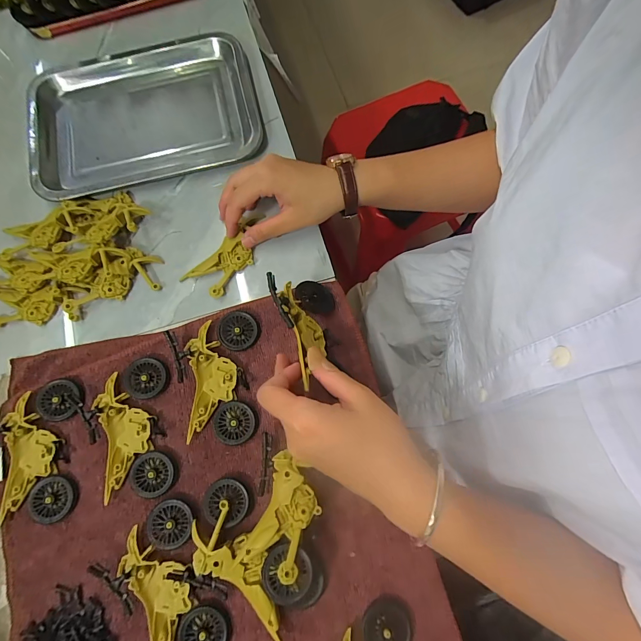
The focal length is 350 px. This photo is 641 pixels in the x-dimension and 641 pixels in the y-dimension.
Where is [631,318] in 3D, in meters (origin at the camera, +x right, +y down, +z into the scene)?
(0.145, -0.001, 0.162)

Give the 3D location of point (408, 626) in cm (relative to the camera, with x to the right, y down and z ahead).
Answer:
(6.7, 23.4, 26.6)

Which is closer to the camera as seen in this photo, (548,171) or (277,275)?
(548,171)

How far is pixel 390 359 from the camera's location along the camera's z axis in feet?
1.484

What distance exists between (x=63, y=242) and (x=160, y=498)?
10.37 inches

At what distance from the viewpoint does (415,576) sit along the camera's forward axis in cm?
27.7

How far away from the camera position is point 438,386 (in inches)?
13.69

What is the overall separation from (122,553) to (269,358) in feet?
0.643

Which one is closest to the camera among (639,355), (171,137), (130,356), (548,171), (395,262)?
(639,355)

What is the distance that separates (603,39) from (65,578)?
0.509 meters

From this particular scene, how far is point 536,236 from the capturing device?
19.9 centimetres

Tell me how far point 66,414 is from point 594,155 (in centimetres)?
42.5

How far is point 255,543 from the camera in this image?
0.260 meters

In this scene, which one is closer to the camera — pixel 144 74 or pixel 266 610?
pixel 266 610

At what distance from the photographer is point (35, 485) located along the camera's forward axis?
29.7 cm

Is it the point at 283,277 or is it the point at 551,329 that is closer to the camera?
the point at 551,329

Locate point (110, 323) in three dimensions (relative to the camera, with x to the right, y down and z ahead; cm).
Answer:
(-20.9, 0.3, 34.5)

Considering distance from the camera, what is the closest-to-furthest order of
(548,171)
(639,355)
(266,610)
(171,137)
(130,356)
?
(639,355) < (548,171) < (266,610) < (130,356) < (171,137)

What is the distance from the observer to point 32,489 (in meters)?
0.297

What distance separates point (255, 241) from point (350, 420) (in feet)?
0.696

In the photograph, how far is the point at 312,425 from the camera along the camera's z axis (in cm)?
21.8

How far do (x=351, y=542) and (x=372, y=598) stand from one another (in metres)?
0.041

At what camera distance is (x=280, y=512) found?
10.70 inches
